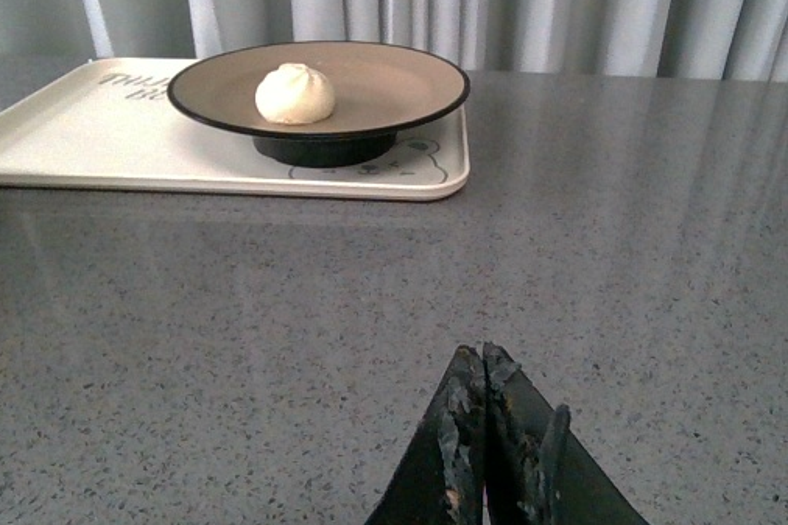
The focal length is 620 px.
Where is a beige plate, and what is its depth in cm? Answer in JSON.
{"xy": [391, 89], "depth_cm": 53.7}
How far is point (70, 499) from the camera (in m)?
0.223
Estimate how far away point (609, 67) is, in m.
0.713
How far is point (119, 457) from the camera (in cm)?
23.9
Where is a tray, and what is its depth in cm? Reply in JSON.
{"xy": [105, 128], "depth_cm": 52.1}
